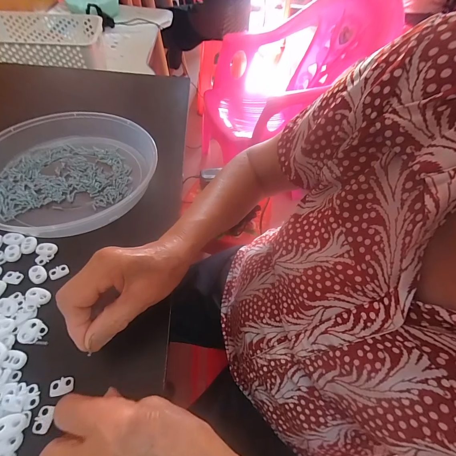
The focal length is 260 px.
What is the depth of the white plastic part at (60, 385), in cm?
22.9
